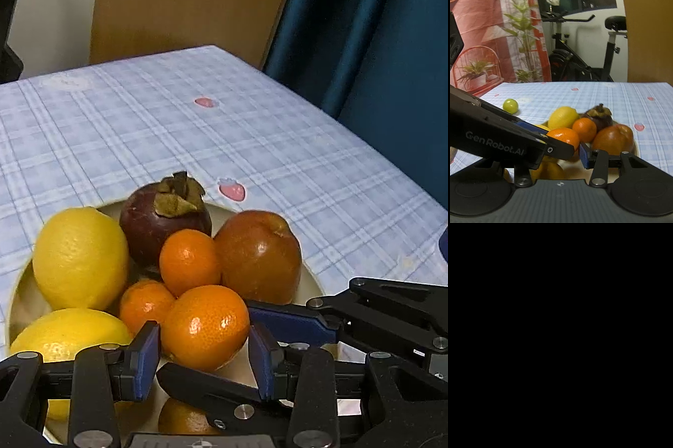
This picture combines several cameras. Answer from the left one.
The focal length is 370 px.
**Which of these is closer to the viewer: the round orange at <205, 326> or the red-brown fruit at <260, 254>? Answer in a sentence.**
In this photo, of the round orange at <205, 326> and the red-brown fruit at <260, 254>, the one closer to the camera is the round orange.

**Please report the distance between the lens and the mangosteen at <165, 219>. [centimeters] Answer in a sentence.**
Looking through the camera, the mangosteen at <165, 219> is about 20.7 cm away.

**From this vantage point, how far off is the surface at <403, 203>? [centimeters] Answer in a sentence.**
From the viewpoint of this photo, the surface at <403, 203> is 39.6 cm away.

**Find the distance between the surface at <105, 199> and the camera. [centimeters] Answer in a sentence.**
In camera coordinates, the surface at <105, 199> has a depth of 28.0 cm.

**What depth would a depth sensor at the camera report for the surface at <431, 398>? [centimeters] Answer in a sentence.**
The range from the camera to the surface at <431, 398> is 6.9 cm.

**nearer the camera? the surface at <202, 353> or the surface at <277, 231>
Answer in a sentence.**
Between the surface at <277, 231> and the surface at <202, 353>, the nearer to the camera turns out to be the surface at <202, 353>.

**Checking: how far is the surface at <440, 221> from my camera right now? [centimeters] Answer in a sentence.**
From the viewpoint of this photo, the surface at <440, 221> is 39.4 cm away.

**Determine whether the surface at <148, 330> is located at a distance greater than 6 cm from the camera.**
Yes

